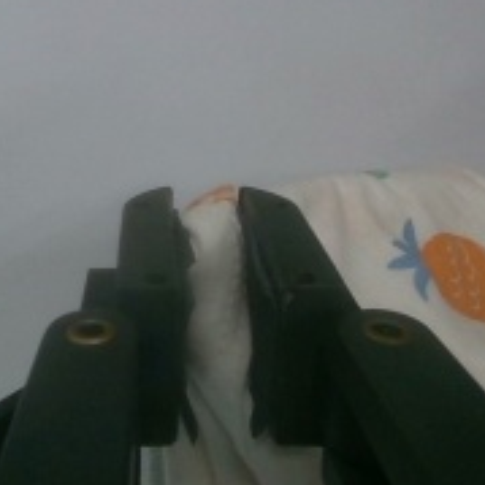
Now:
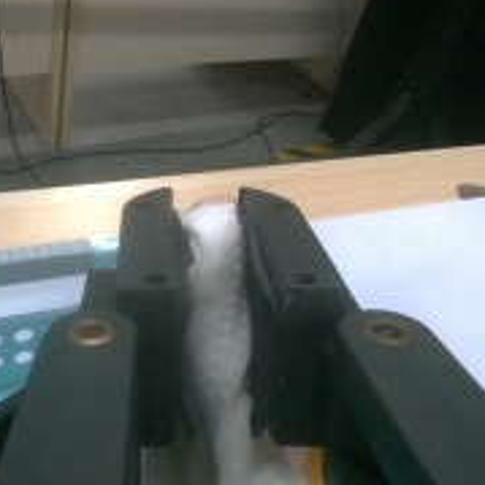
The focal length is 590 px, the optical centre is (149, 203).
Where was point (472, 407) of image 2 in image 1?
on the gripper
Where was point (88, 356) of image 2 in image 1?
on the gripper
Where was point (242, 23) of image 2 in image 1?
out of view
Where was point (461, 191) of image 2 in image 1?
out of view
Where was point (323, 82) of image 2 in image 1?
out of view
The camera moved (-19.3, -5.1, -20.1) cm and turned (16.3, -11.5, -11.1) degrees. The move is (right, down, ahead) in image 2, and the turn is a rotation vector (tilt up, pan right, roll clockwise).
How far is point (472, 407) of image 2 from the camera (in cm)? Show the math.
Match in image 1: it moves with the camera, so can't triangulate
Depth by eye ≈ 5.5 cm
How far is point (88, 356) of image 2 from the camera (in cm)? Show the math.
Match in image 1: it moves with the camera, so can't triangulate
Depth by eye ≈ 6.5 cm
